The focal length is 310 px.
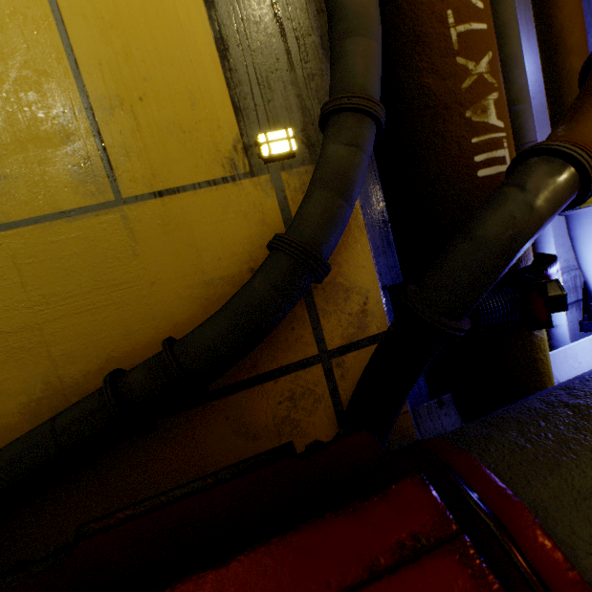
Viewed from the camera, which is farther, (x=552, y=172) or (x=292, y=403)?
(x=292, y=403)

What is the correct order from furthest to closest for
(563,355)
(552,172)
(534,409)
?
(563,355) > (552,172) > (534,409)

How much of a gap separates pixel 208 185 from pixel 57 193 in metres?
0.67

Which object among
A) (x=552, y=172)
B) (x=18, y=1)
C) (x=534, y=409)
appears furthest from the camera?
(x=18, y=1)

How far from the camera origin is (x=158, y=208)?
1.51m

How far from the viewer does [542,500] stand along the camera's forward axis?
0.76 metres

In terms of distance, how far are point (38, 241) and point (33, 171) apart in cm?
31

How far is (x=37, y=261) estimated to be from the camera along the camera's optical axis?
55.3 inches

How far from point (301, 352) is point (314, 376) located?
16cm

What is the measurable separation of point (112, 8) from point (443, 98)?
1644 millimetres

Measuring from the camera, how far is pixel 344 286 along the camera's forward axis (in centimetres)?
176

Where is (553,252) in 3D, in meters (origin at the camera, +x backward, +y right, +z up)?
(-2.13, 1.78, 0.30)

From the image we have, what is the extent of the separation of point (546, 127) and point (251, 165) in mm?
2597

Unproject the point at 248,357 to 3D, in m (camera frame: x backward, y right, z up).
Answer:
(-1.65, -0.26, -0.33)

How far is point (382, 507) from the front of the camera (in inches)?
29.5

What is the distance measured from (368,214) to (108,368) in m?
1.89

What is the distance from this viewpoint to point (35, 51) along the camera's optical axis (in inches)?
53.5

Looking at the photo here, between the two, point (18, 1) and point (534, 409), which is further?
point (18, 1)

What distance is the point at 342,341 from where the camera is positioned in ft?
5.81

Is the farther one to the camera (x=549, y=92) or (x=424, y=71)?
(x=549, y=92)

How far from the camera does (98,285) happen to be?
1.47m

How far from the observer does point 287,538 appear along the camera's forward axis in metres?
0.72

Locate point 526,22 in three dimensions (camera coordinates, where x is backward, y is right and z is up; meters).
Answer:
(-2.46, 1.82, 2.16)
